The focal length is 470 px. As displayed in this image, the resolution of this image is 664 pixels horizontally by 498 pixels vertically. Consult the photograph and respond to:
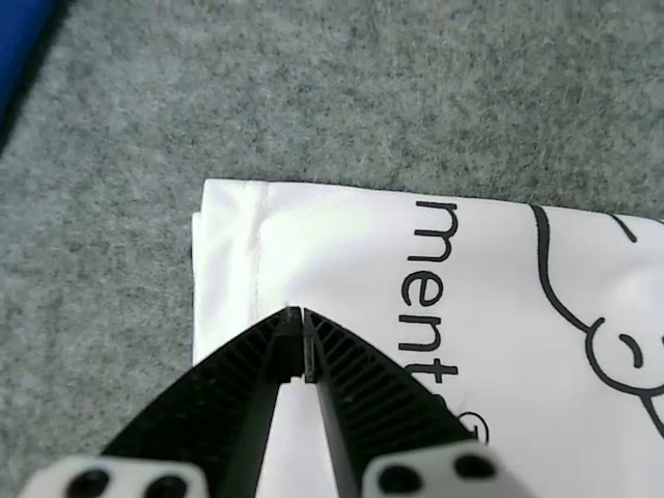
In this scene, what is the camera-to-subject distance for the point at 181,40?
0.534ft

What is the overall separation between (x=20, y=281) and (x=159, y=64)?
88 millimetres

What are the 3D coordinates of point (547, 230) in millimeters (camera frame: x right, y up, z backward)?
(76, 4, -157)

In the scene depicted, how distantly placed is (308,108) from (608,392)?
137 millimetres

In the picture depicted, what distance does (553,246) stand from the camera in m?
0.157

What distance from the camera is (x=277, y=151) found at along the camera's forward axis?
0.534 feet

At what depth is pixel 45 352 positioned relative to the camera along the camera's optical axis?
0.530ft

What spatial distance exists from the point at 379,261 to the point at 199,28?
0.101 meters

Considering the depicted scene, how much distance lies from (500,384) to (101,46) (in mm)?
174

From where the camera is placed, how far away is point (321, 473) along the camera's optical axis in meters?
0.150

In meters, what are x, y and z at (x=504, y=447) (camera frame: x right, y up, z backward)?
(0.059, -0.064, -0.149)

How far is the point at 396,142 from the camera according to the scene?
163mm

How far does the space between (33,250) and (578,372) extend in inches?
7.32

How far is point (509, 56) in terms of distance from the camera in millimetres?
164

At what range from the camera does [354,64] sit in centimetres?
16.3

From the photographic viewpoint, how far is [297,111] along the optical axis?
0.163 m

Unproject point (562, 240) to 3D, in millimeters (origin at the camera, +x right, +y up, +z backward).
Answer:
(81, 1, -157)

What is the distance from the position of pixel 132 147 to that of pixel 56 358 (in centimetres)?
7.6
